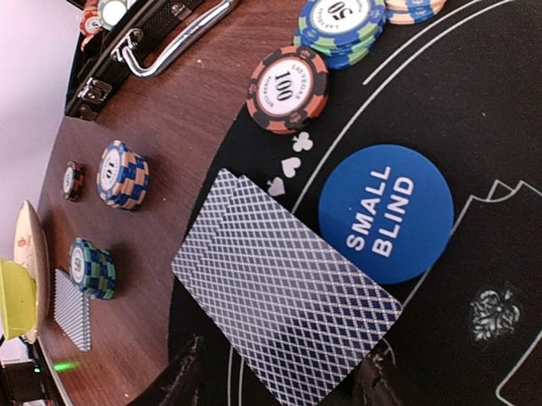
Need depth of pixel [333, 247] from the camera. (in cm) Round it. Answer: 10 cm
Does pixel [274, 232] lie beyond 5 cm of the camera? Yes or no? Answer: yes
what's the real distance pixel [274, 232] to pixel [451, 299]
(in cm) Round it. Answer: 7 cm
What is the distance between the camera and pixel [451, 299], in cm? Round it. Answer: 8 cm
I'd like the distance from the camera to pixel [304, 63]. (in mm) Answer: 110 mm
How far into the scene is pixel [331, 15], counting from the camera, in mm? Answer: 106 mm
